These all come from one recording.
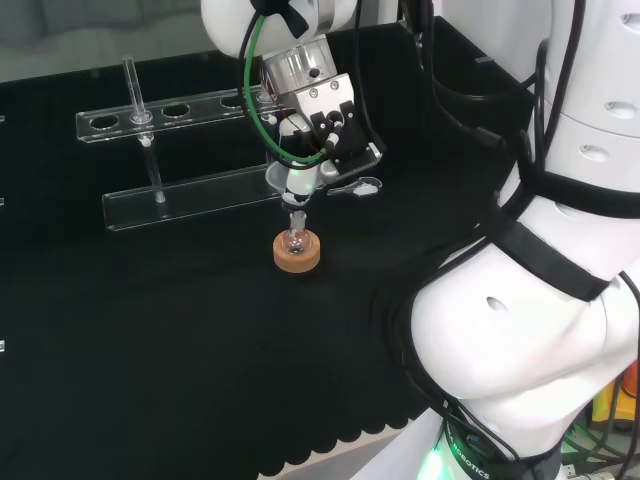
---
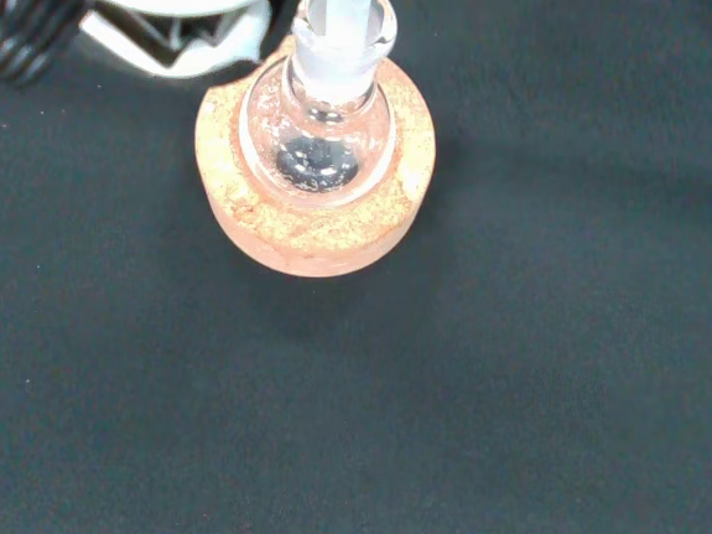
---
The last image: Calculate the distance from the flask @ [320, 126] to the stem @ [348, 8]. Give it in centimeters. roughly 4.7 centimetres
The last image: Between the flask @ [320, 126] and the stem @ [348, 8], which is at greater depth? the flask
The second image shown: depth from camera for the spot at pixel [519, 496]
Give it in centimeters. roughly 24.7 centimetres
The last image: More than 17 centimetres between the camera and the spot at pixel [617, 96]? yep
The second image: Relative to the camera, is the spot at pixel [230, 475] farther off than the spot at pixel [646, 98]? nope
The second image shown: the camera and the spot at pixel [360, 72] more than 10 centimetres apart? yep
